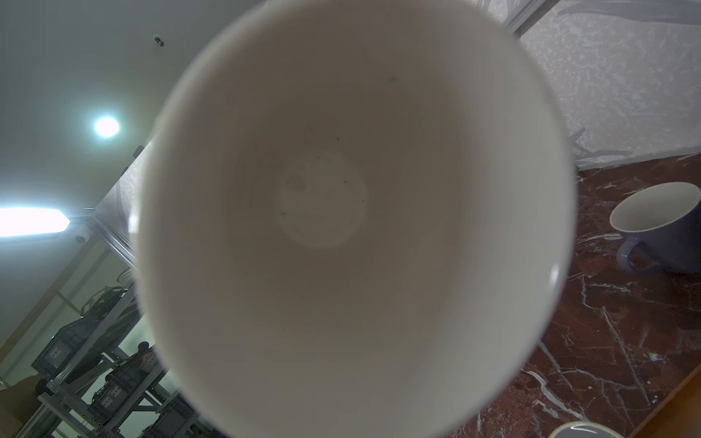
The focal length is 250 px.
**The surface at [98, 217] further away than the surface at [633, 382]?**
yes

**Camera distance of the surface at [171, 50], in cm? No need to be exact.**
172 centimetres

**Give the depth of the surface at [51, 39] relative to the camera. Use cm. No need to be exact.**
128 centimetres

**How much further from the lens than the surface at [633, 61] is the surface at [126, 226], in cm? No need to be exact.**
27 centimetres

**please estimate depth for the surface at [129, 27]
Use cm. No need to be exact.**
151 centimetres

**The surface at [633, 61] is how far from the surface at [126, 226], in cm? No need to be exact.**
122 centimetres

